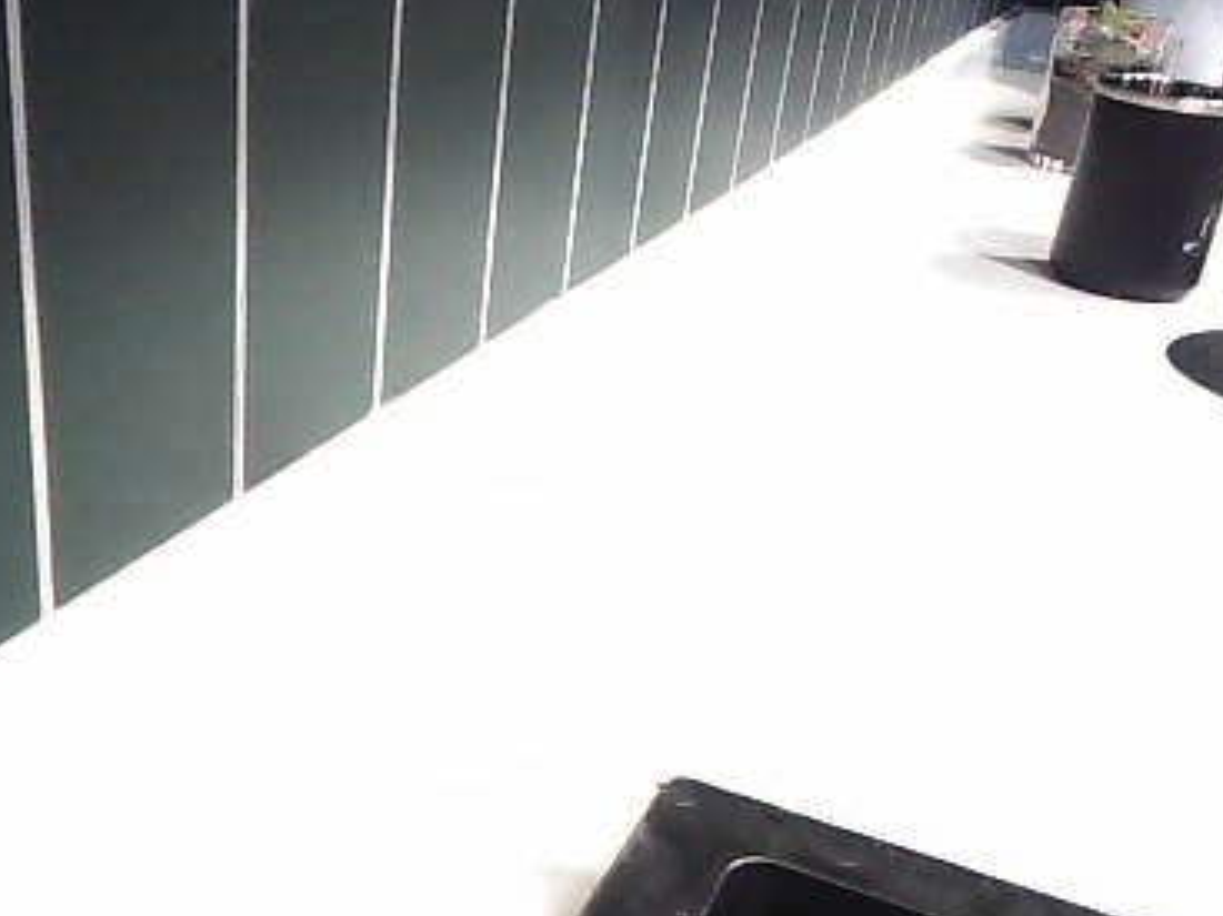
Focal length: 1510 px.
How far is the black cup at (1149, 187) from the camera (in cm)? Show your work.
Physical size: about 7.9 cm
Edges: (1078, 168), (1222, 208)
Apparent size = sqrt((1222 - 1078)^2 + (208 - 168)^2) = 149 px
Depth = focal length * physical size / apparent size = 1510 * 7.9 / 149 = 80.1 cm
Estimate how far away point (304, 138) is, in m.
0.375
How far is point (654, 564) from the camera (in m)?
0.512
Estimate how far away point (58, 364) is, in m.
0.311
